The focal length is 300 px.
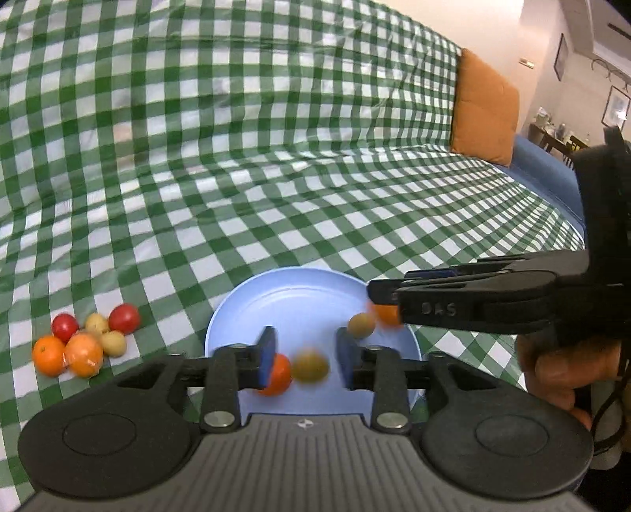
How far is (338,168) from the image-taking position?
22.53 inches

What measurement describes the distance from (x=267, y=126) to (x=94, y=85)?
1.157 feet

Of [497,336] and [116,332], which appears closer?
[116,332]

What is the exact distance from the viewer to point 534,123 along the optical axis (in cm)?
221.0

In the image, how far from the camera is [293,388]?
0.24 m

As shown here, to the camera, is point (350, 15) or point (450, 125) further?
point (450, 125)

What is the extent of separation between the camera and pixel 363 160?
0.62 m

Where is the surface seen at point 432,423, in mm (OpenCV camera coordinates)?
(29, 37, 56)

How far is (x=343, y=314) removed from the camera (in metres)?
0.31

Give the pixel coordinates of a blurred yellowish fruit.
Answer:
(312, 366)

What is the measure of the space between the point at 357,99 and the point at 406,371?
698 millimetres

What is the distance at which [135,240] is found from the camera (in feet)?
1.10

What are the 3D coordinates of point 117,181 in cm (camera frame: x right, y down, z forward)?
(-32.3, -13.9, 41.0)

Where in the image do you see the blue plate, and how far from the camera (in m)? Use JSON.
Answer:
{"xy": [284, 291], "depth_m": 0.314}

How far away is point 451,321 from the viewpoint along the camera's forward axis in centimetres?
12.8

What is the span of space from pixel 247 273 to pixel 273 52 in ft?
1.46

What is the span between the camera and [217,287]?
312 millimetres

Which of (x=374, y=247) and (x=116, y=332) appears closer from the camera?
(x=116, y=332)

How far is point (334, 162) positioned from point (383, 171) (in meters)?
0.14
